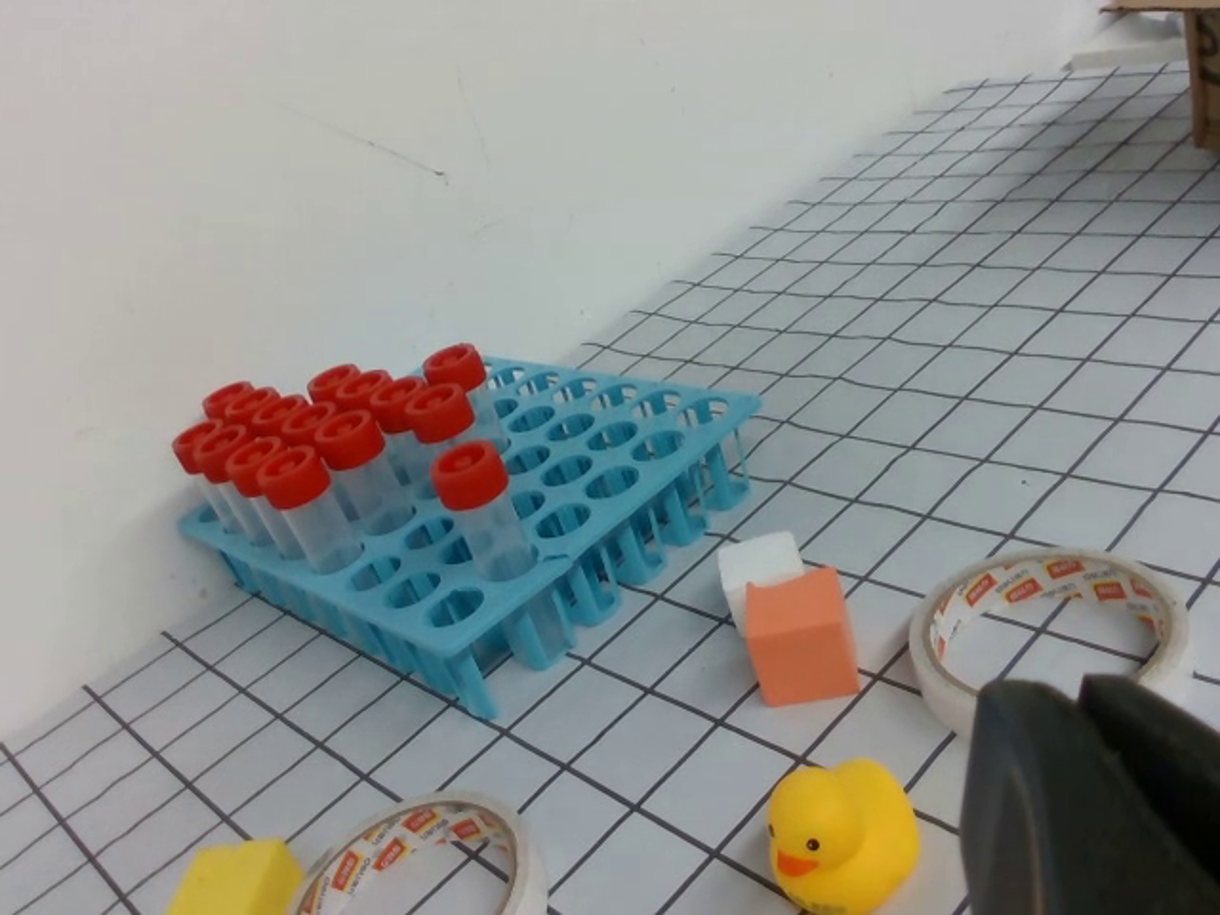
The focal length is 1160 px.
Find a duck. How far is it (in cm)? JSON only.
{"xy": [839, 839], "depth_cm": 33.4}
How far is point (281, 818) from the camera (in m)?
0.47
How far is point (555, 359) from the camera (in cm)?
79.5
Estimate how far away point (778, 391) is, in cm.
64.8
